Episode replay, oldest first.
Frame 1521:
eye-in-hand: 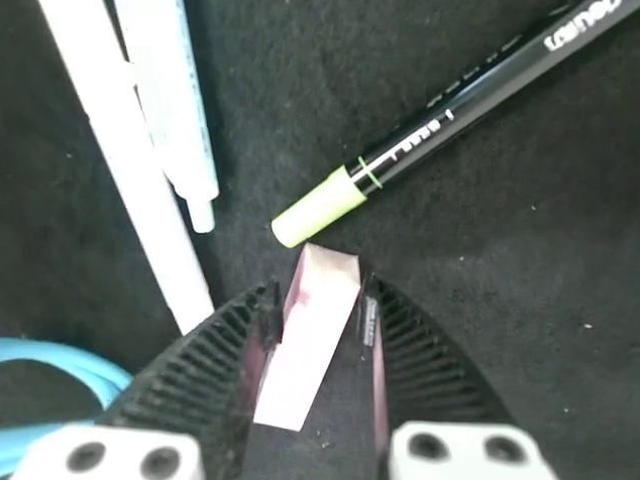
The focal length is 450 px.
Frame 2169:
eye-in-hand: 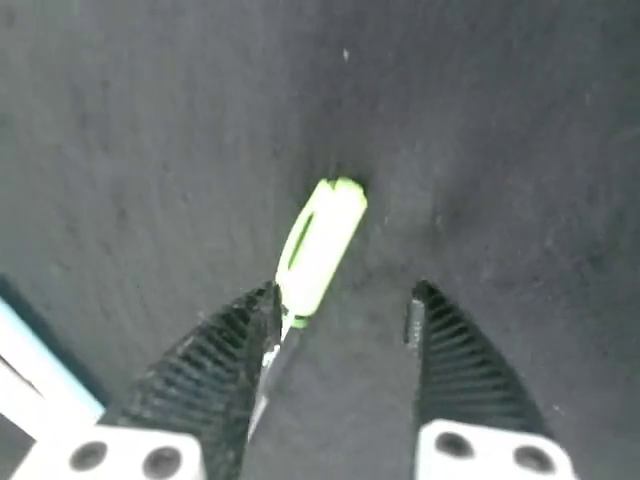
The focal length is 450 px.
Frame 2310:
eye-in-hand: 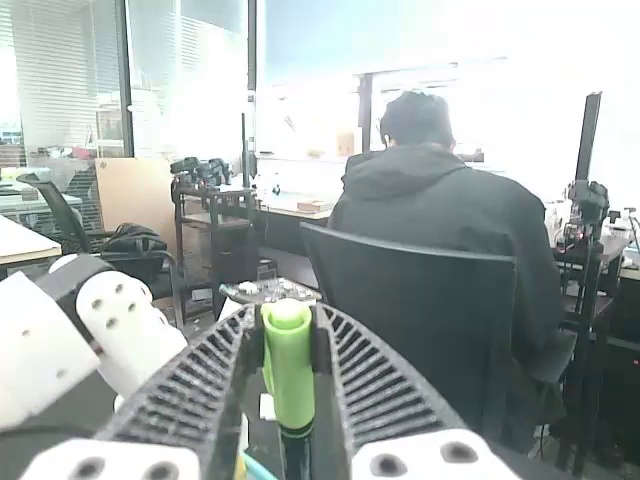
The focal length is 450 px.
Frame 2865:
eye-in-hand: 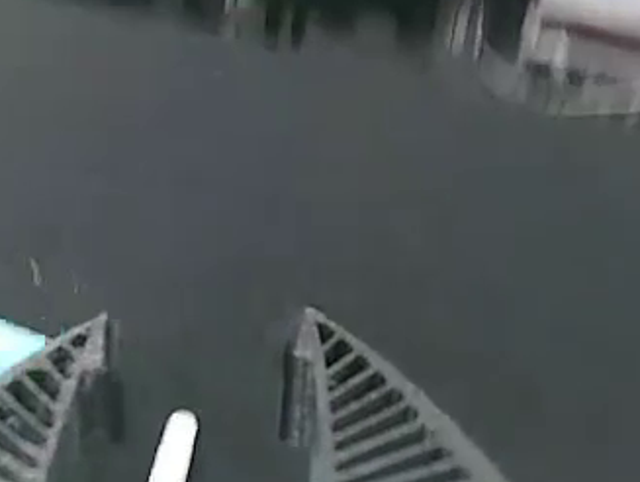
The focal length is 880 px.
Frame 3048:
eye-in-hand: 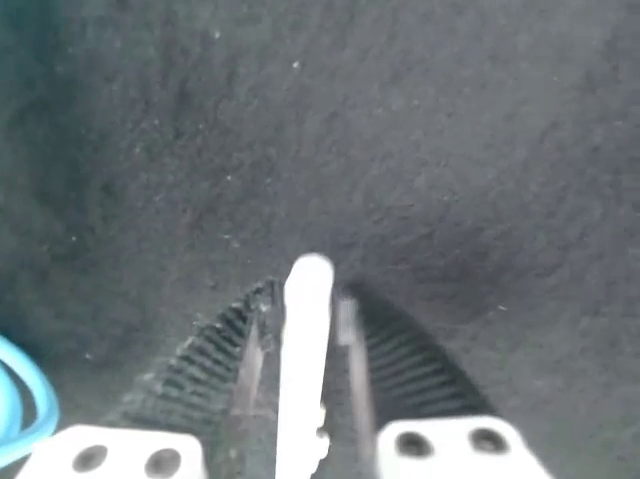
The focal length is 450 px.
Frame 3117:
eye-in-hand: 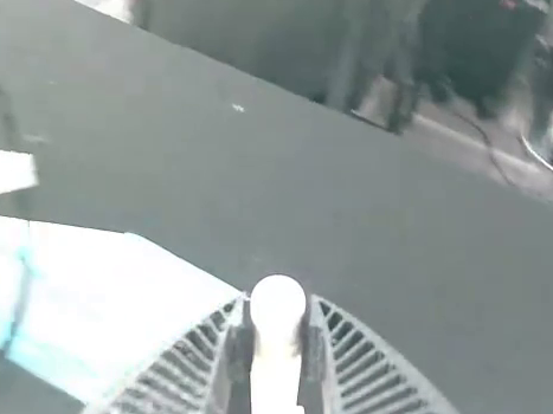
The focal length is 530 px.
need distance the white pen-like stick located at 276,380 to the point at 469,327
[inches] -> ~11.9 inches
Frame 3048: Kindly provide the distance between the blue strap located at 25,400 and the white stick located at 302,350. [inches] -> ~4.1 inches
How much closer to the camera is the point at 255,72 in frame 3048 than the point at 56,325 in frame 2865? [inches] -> 9.4 inches
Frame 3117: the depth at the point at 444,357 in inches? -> ~14.9 inches
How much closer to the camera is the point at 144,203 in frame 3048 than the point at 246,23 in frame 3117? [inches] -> 30.3 inches
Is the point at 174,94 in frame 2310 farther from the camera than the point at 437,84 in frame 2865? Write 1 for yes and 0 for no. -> 1
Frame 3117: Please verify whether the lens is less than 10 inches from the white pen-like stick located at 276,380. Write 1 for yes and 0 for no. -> 1
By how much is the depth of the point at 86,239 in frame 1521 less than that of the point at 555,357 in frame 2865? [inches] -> 9.4 inches
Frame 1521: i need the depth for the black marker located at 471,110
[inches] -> ~4.3 inches
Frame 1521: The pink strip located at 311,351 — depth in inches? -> ~5.4 inches
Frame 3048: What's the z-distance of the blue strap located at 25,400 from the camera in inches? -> ~6.2 inches
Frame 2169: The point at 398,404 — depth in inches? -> ~6.6 inches
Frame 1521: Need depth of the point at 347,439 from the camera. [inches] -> ~6.8 inches
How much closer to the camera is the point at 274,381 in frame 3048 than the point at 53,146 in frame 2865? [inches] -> 11.3 inches
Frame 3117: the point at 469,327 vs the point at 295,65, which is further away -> the point at 295,65
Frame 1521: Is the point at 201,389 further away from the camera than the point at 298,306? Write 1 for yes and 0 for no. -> 0
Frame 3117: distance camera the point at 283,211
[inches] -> ~18.1 inches
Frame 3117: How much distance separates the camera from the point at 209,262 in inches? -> ~16.6 inches
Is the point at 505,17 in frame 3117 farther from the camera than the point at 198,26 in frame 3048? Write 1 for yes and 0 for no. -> 1
